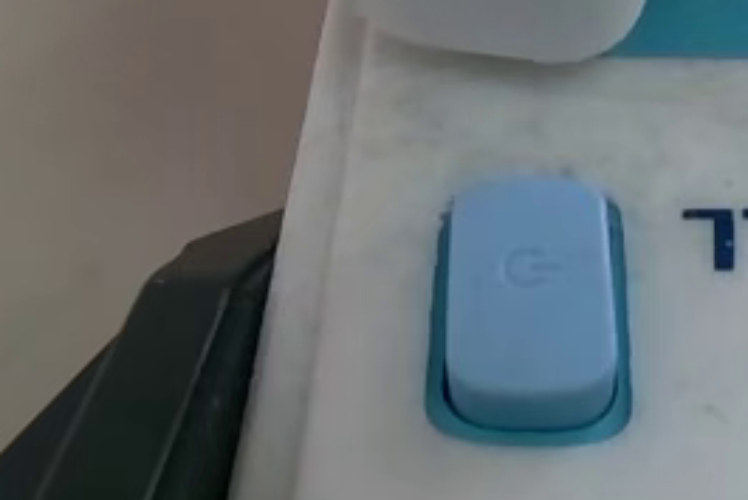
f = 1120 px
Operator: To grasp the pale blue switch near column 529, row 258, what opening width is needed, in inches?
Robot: I'd estimate 0.4 inches.
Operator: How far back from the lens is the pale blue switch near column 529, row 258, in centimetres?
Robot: Maybe 7.6 centimetres.
